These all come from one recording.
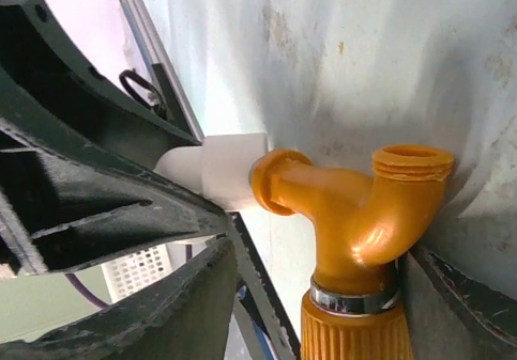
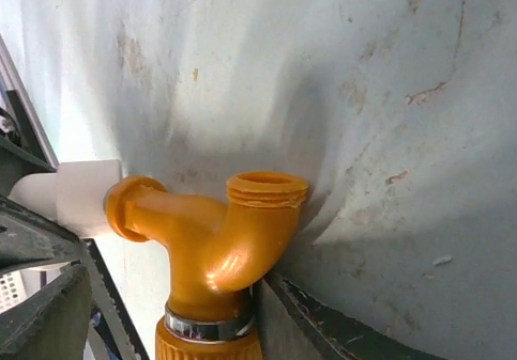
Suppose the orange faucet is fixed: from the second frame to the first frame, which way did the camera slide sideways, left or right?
Left.
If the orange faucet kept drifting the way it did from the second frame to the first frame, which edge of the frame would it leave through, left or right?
Right.
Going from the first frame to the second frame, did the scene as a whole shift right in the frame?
No.
